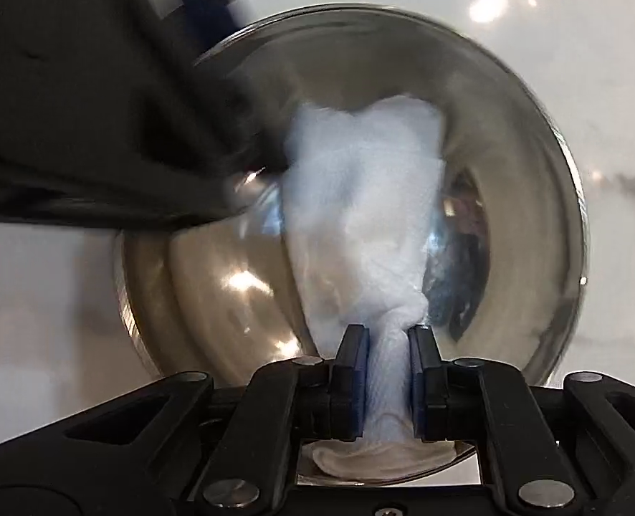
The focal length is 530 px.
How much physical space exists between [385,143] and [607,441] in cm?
9.4

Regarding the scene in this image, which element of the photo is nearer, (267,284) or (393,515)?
(393,515)

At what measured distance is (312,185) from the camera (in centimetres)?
14.2

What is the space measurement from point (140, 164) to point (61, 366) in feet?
0.494

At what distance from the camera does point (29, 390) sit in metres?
0.189

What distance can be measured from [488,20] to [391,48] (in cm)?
12.8

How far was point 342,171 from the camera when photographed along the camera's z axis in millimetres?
139

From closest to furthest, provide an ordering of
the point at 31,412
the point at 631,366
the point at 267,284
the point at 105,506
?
the point at 105,506 < the point at 267,284 < the point at 31,412 < the point at 631,366

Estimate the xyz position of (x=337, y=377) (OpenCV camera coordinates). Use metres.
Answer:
(0.004, 0.024, 0.108)

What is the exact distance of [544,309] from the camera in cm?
12.7

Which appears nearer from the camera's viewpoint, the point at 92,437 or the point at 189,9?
the point at 92,437

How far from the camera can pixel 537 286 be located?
0.128 metres

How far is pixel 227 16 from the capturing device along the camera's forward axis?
0.422ft

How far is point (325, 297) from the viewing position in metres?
0.144

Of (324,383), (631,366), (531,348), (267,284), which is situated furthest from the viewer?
(631,366)

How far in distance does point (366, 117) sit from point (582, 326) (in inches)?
5.94

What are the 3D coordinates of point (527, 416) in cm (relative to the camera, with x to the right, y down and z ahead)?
(3.1, 2.5, 7.5)

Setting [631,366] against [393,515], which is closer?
[393,515]

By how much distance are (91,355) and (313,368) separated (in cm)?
12.4

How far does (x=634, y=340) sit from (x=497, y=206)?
0.148 metres

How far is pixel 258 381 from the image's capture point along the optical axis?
0.094 meters

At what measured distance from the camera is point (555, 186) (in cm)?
12.5

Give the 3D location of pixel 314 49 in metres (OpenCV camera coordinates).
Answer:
(-0.002, -0.049, 0.121)
